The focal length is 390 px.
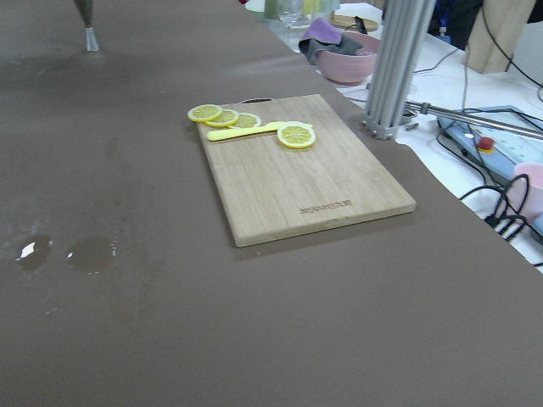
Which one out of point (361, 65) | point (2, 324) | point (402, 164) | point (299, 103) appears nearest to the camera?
point (2, 324)

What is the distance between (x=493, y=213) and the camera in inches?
23.82

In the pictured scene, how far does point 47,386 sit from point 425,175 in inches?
20.38

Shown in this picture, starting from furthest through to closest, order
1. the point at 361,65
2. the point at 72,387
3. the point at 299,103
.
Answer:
the point at 361,65, the point at 299,103, the point at 72,387

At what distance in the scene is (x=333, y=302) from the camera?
0.41 metres

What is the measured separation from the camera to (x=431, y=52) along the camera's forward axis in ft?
4.23

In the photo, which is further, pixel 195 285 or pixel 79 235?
pixel 79 235

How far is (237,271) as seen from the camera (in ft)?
1.41

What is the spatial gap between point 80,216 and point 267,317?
27.2 cm

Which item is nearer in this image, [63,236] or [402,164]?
[63,236]

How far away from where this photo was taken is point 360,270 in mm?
438

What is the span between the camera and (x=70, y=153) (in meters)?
0.59

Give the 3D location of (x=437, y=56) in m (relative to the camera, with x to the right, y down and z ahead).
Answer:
(0.532, -0.471, 1.265)

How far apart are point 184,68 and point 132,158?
1.147 ft

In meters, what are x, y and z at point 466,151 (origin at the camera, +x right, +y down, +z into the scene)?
(0.393, -0.103, 0.796)

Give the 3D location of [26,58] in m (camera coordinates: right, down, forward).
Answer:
(-0.539, -0.315, 0.857)

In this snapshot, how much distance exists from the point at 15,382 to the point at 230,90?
597 millimetres

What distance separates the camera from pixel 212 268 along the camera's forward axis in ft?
1.42

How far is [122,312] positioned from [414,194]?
1.292 ft

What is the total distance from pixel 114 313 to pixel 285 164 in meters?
0.29

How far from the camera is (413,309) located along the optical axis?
1.316 feet

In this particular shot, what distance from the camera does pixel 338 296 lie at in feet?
1.35
